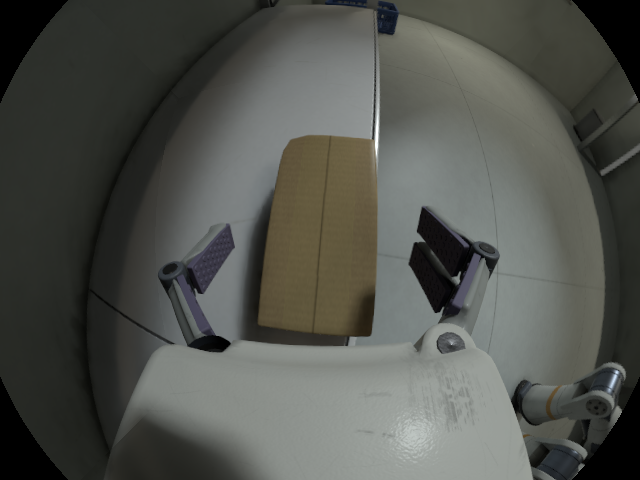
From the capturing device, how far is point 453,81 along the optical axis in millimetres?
623

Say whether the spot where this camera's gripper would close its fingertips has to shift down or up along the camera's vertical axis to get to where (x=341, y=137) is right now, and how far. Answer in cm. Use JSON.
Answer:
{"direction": "up", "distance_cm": 9.6}

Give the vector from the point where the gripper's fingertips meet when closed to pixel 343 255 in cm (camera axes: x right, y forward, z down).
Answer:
(1.6, 2.8, 1.5)

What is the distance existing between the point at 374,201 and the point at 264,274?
0.11m

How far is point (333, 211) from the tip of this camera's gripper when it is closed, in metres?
0.04

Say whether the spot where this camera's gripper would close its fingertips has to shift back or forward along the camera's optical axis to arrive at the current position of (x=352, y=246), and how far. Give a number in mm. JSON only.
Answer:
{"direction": "forward", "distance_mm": 29}

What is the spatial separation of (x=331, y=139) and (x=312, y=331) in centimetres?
17.0

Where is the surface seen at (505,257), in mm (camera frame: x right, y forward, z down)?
(535, 437, 51)

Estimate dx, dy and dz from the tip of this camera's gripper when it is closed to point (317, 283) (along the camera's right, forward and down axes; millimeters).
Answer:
(-4, 24, 35)

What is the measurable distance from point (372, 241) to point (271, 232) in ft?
0.26

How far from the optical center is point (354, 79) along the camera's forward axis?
290 millimetres

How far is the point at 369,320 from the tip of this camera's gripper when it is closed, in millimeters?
73

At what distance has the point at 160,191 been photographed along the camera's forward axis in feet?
0.80

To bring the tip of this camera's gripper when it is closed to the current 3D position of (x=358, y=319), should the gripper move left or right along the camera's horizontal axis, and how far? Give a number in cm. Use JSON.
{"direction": "right", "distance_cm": 2.6}

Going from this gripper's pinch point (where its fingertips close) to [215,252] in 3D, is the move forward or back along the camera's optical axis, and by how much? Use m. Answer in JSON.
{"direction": "back", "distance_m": 0.021}

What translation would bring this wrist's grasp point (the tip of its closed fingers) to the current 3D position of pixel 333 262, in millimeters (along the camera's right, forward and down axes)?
(8, 27, 20)

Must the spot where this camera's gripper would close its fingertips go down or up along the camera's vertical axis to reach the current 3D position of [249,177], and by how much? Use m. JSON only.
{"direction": "up", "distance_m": 0.075}

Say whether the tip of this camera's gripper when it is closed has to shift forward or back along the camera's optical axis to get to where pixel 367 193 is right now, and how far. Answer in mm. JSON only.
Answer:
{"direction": "forward", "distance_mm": 39}

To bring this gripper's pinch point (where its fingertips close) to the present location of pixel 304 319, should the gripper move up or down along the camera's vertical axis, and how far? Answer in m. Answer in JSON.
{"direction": "down", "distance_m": 0.062}

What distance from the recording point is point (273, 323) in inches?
5.80
